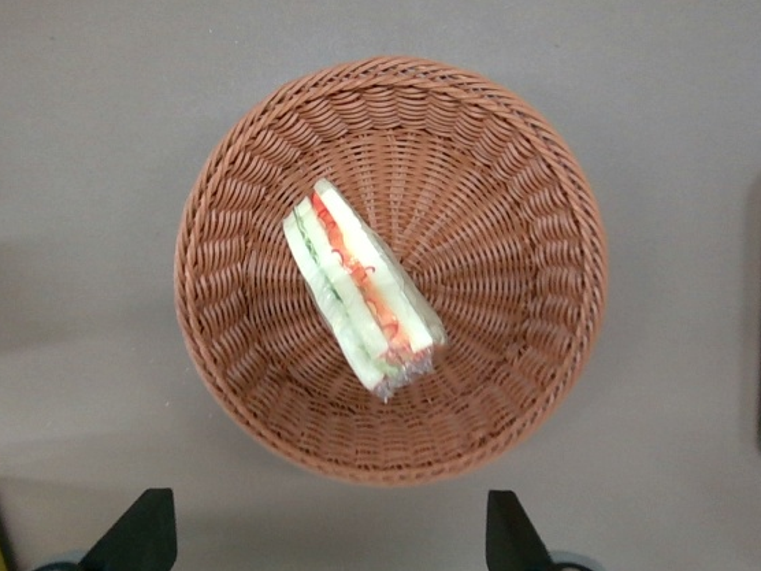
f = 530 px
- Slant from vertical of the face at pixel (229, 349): 29 deg
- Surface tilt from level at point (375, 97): 64 deg
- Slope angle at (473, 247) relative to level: 4 deg
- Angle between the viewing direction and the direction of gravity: 11 deg
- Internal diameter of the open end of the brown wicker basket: 0.273 m
